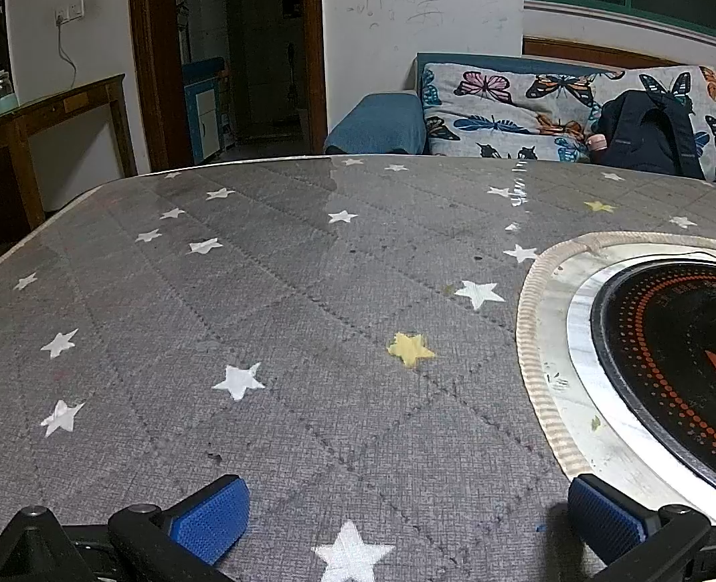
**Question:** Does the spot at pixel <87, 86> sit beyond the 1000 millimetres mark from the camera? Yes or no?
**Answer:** yes

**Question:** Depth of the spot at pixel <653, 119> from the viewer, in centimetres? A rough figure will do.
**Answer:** 120

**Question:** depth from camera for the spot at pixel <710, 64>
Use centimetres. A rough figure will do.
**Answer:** 151

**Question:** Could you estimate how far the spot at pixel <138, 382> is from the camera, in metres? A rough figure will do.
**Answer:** 0.20

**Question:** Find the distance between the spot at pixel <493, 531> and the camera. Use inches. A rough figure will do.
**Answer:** 5

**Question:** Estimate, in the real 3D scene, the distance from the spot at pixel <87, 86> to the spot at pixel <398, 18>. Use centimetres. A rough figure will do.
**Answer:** 119

